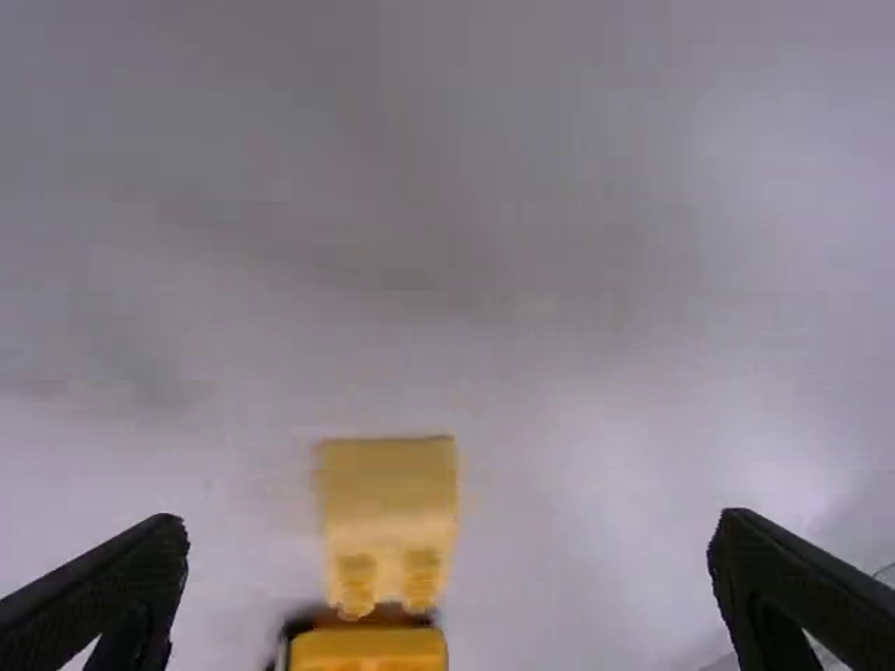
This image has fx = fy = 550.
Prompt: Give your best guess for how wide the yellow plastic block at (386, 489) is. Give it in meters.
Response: ~0.032 meters.

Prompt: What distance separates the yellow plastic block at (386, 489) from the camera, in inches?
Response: ~5.3 inches.

